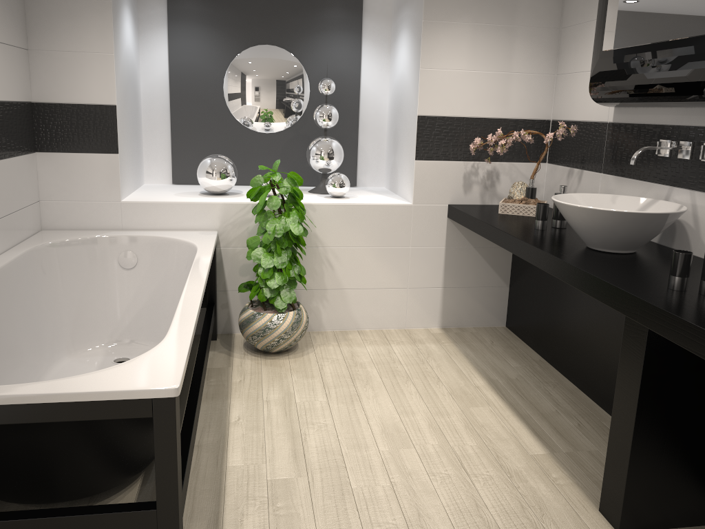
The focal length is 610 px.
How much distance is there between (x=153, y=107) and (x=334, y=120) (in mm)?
1306

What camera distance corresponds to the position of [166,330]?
3.53 meters

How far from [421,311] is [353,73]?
181 centimetres

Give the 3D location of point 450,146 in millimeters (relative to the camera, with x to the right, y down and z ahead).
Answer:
(623, -622, 3874)

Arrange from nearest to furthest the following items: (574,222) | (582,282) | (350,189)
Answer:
1. (582,282)
2. (574,222)
3. (350,189)

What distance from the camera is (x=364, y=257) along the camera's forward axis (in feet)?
12.9

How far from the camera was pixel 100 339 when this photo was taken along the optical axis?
351cm

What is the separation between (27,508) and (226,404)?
982mm

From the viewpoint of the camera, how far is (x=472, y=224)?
352 centimetres

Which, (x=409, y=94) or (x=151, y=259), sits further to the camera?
(x=409, y=94)

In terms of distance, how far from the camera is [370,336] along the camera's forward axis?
394 cm

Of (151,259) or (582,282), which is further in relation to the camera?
(151,259)

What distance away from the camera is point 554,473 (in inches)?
98.1

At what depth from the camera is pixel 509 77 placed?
384 centimetres

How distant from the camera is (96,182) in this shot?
3.57 metres

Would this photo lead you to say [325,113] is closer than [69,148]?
No

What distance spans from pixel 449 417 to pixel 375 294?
1237 millimetres

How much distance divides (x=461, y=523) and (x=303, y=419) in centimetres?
94

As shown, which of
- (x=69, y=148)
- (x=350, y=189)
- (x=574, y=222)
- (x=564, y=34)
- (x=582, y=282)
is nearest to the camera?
(x=582, y=282)

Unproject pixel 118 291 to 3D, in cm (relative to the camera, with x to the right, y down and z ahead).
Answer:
(-136, 27, 354)

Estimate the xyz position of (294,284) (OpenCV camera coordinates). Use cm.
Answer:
(-34, 23, 359)

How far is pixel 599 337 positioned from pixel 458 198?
129 centimetres

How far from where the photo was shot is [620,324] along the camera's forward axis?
9.55 ft
